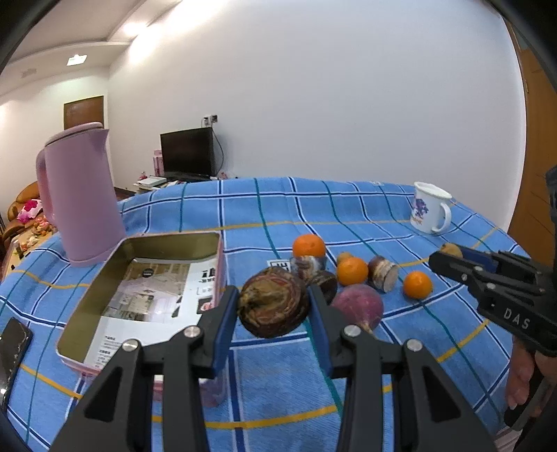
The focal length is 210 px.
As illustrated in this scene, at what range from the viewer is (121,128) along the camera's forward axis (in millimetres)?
2489

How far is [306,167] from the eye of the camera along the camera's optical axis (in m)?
1.461

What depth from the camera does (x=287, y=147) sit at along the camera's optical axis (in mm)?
1465

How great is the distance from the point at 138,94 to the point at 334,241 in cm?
326.1

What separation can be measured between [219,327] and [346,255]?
0.764 feet

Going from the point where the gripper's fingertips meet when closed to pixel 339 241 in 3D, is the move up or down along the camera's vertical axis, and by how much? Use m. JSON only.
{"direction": "up", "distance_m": 0.029}

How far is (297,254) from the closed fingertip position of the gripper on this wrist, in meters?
0.160

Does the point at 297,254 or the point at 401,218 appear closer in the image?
the point at 297,254

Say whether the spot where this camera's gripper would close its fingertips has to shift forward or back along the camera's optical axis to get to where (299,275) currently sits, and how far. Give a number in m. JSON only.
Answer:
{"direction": "forward", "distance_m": 0.100}

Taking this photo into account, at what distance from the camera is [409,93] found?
88.5 centimetres

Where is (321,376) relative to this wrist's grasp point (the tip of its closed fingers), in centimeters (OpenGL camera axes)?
(4.1, -8.2, -1.8)

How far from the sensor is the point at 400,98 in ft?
3.059

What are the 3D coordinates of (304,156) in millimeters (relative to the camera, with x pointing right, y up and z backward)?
(225, 582, -1436)

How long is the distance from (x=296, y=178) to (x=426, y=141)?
1.131m

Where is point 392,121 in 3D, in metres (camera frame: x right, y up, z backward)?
(0.753, 0.732, -1.030)

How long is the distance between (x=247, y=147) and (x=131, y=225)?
143.4 centimetres

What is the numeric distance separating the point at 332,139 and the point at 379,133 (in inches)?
12.90

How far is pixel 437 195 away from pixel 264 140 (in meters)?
1.421

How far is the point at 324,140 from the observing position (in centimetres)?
131.6

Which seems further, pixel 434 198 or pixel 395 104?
pixel 395 104

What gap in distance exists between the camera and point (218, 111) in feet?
5.247

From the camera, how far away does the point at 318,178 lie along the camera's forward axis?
1453 mm

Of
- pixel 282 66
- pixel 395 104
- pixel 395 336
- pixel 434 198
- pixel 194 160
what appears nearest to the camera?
pixel 395 336

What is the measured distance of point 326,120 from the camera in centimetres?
124.3

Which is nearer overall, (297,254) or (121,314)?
(121,314)

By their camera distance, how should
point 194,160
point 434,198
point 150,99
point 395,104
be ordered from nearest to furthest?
point 434,198 → point 395,104 → point 194,160 → point 150,99

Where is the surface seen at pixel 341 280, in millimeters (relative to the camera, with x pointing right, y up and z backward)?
(84, -52, -247)
